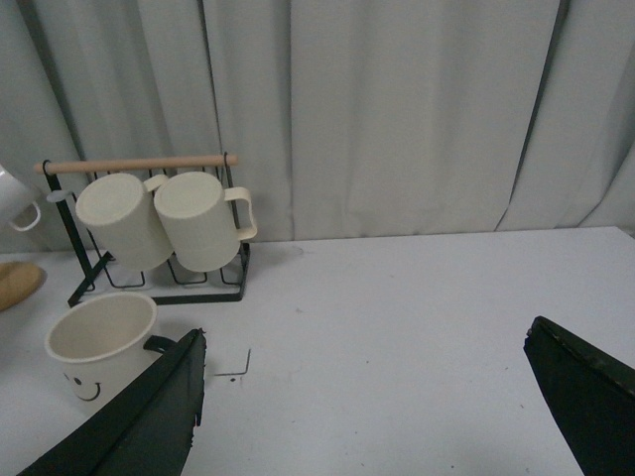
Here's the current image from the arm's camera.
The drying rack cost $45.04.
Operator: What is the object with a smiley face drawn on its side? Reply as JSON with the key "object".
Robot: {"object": "mug"}
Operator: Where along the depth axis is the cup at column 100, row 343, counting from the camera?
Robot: 15.4in, roughly.
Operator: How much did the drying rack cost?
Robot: The drying rack cost $45.04.
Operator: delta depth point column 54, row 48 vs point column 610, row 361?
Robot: 15.4in behind.
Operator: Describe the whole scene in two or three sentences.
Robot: A white tabletop stands in front of a pale grey curtain, with most of the items gathered on the left side. Cream mugs rest on a black rack with a wooden bar, and another mug stands on the table in front of it. The right side of the table is empty, and two dark gripper fingers reach in from the lower edges.
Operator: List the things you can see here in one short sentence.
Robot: I can see several white mugs, a black rack with a wooden bar, a brown object at the left edge, a white table, a pale curtain and two dark gripper fingers.
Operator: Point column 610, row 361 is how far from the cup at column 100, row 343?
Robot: Around 16.7in, point to point.
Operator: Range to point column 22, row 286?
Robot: Point column 22, row 286 sits about 21.3in away.
